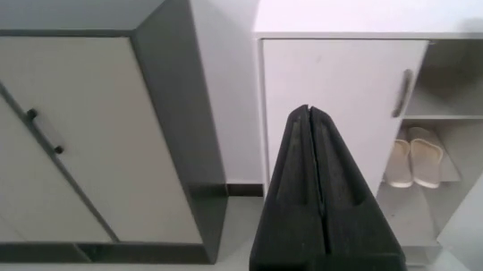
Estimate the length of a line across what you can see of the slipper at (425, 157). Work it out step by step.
True size: about 8.1 cm
Opposite edges: (410, 159), (441, 156)
Size in pixels = sqrt((441 - 410)^2 + (159 - 156)^2) = 31 px
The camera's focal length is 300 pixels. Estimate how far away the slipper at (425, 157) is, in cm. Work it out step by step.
Depth = focal length * true size / size in pixels = 300 * 8.1 / 31 = 78.4 cm
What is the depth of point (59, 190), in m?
0.68
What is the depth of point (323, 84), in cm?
46.8
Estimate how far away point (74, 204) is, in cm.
71.6
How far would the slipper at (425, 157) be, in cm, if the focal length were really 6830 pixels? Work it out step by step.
Depth = focal length * true size / size in pixels = 6830 * 8.1 / 31 = 1784.6 cm
